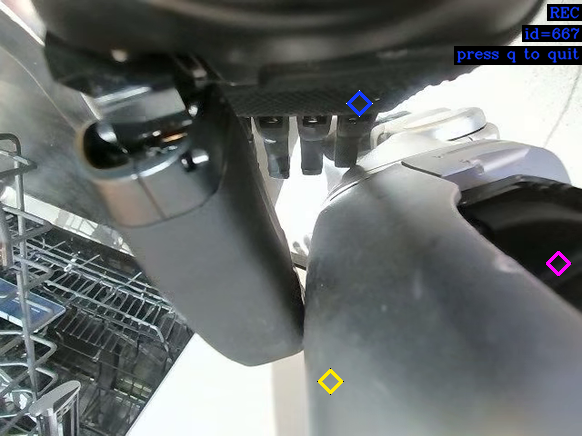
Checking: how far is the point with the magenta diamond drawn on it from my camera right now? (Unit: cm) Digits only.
6.7
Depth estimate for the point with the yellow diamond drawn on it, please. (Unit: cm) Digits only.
6.0
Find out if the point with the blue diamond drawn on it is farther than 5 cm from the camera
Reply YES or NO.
YES
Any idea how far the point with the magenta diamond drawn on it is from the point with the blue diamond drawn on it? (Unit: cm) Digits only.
6.3
